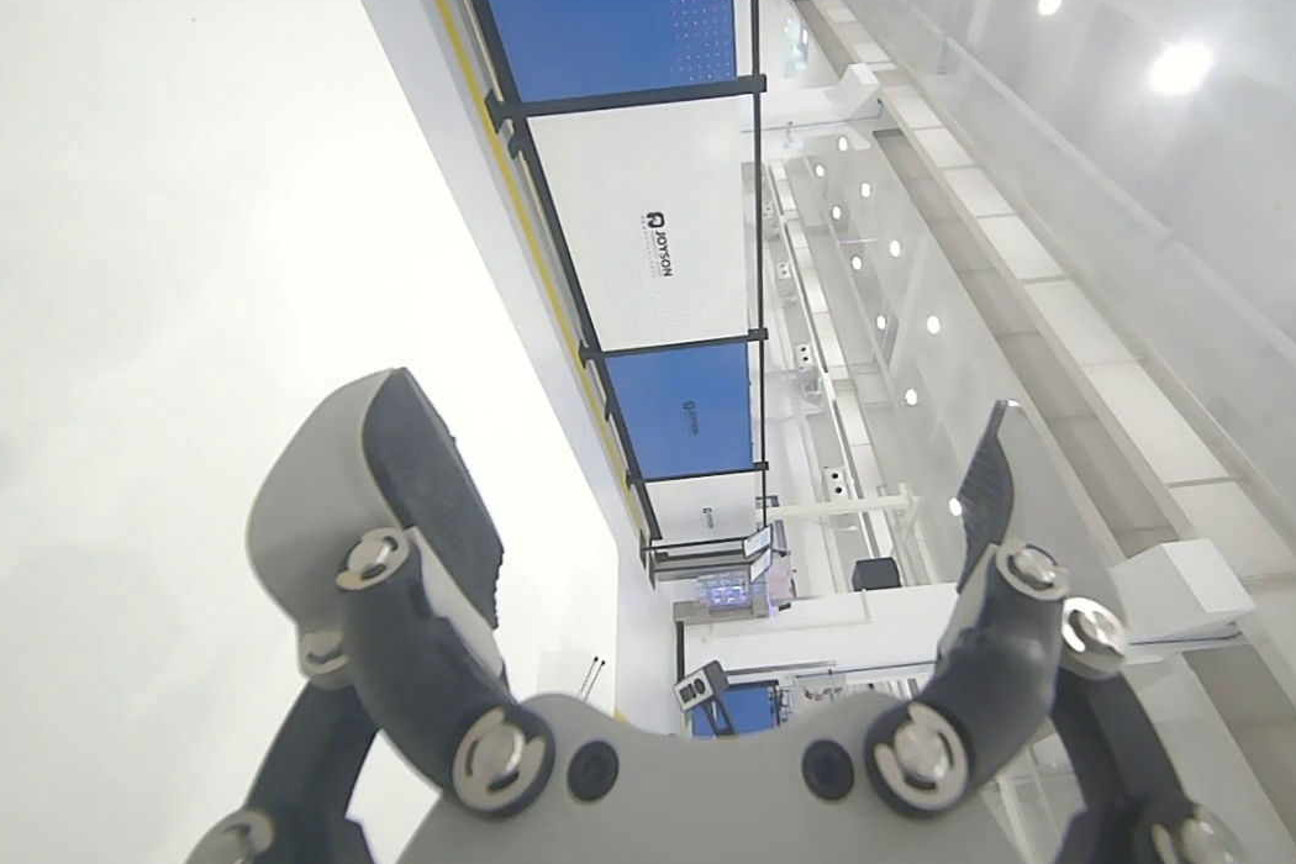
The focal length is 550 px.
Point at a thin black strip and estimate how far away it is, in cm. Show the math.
Location: (738, 87)
Opposite edges: (501, 113), (767, 83)
Span in pixels = √((767 − 501)² + (113 − 83)²) = 268 px
Real span ≈ 105.6 cm
Depth = focal length × real span / span in pixels = 550 × 105.6 / 268 = 216.7 cm
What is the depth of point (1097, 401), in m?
3.38
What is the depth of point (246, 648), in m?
0.24
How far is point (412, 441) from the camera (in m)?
0.10
